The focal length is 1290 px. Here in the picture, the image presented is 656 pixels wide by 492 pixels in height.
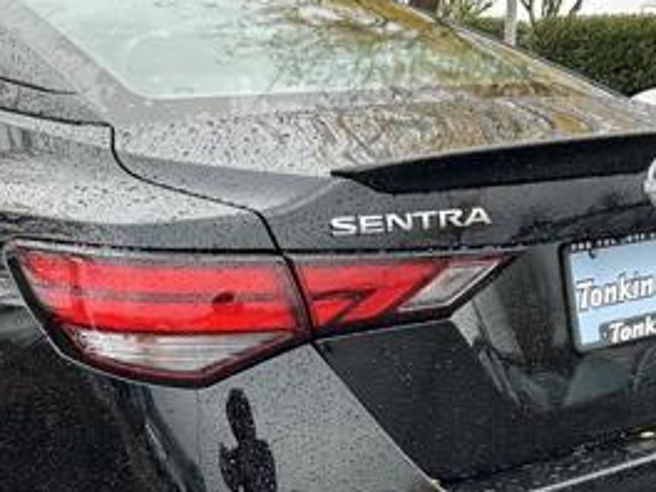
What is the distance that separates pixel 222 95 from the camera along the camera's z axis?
2.48 metres

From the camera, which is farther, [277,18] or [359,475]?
[277,18]

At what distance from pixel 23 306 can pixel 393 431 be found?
2.08ft

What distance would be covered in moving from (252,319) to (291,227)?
0.50 feet

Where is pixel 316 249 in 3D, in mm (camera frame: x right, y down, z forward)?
(-18, 6, 1976)

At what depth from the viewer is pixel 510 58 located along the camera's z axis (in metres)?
3.30

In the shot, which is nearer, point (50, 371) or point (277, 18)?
point (50, 371)

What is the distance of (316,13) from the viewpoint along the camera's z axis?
127 inches

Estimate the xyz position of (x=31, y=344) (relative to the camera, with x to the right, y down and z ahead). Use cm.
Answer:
(-48, 16, 207)

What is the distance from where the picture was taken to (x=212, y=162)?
212cm

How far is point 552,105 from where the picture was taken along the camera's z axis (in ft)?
8.98

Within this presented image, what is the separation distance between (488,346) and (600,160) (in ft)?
1.32

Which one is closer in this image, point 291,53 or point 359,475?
point 359,475

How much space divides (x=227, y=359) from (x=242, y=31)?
3.82ft

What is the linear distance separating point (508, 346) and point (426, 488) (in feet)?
0.93

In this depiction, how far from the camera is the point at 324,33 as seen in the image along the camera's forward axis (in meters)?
3.04

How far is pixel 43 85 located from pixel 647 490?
1.33 m

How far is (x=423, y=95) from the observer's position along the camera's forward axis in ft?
8.67

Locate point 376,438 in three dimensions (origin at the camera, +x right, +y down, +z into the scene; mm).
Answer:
(76, 301, 2016)

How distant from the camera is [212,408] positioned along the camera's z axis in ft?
6.36

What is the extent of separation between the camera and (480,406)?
2135 millimetres
